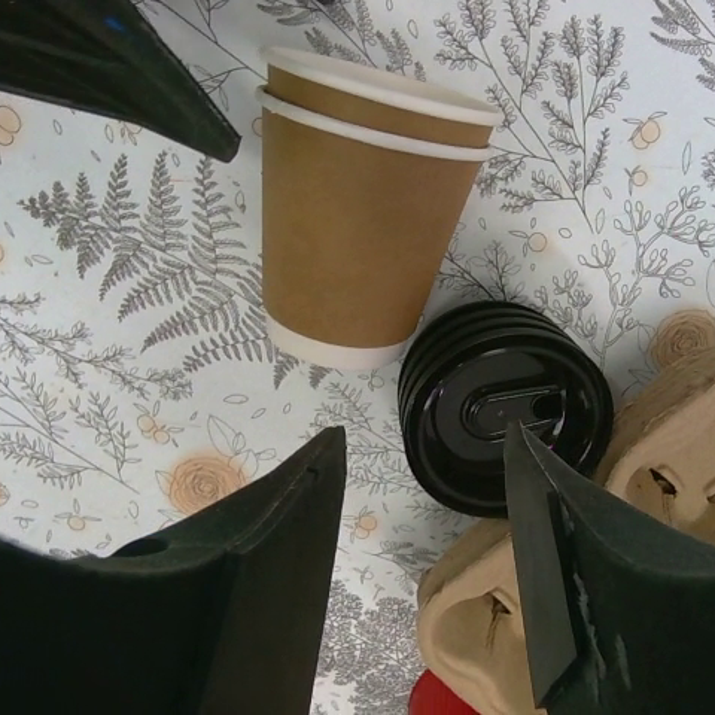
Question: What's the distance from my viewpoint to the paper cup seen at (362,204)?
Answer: 7.6 inches.

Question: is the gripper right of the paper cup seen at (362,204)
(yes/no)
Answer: yes

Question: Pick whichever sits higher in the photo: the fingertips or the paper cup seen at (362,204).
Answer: The paper cup seen at (362,204).

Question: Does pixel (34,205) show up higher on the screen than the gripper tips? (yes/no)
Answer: Yes.

